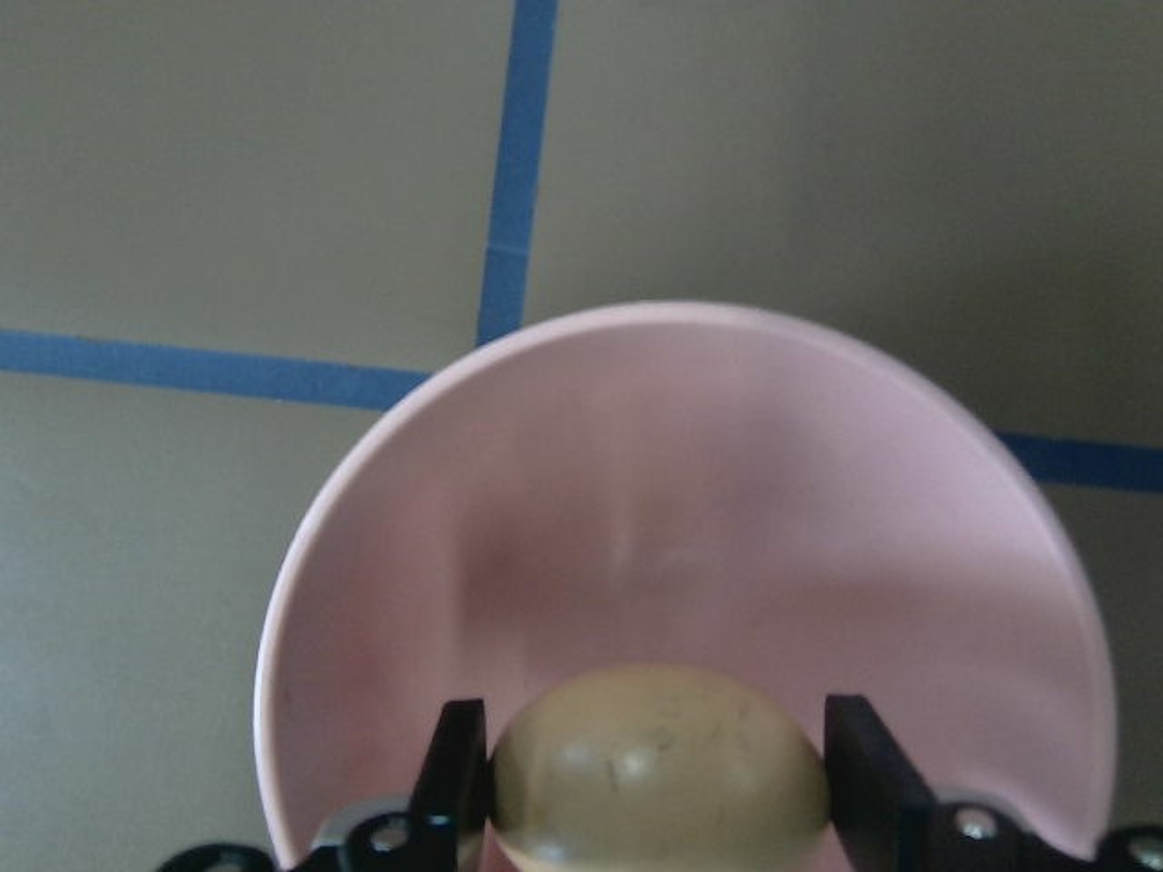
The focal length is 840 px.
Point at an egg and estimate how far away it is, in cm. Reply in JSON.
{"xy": [644, 767], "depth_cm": 13.8}
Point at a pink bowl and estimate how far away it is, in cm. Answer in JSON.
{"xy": [724, 489], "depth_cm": 18.2}
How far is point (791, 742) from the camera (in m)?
0.144
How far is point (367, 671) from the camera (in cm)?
16.8
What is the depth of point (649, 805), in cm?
13.6
